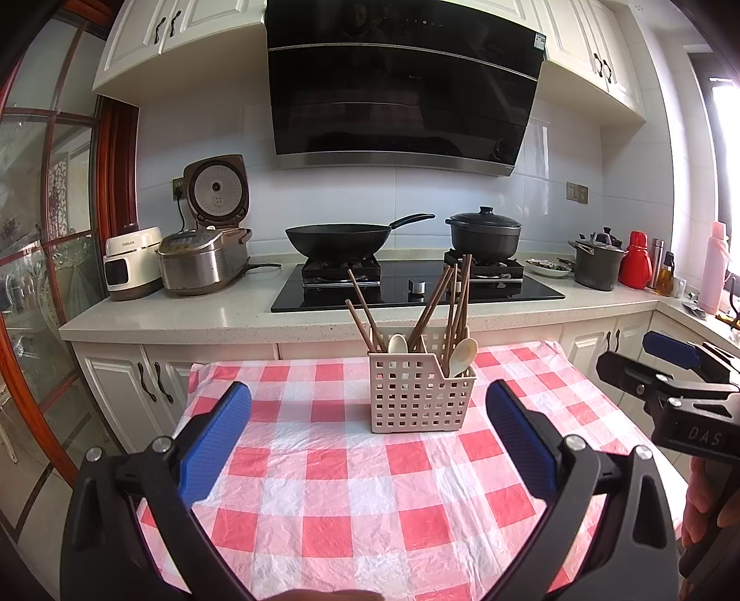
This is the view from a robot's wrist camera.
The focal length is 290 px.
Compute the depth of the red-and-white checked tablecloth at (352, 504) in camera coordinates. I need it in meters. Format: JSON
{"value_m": 0.285}
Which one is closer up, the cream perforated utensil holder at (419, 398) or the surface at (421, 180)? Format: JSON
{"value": "cream perforated utensil holder at (419, 398)"}
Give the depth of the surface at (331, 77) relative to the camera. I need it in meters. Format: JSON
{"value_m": 0.661}
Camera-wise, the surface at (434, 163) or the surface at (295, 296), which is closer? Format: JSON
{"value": "surface at (295, 296)"}
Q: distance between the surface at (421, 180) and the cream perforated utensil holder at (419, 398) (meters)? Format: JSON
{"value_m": 0.917}
